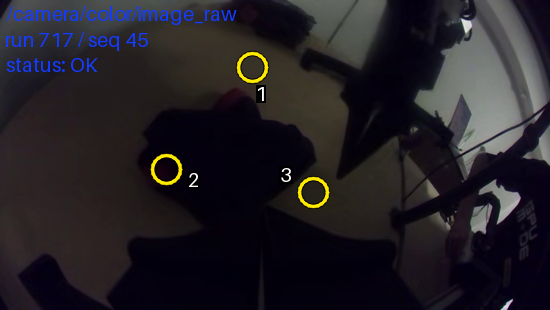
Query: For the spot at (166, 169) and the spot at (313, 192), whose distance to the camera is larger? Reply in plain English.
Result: It would be the spot at (313, 192).
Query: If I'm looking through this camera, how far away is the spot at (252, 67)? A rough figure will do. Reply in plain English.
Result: 15 in or so.
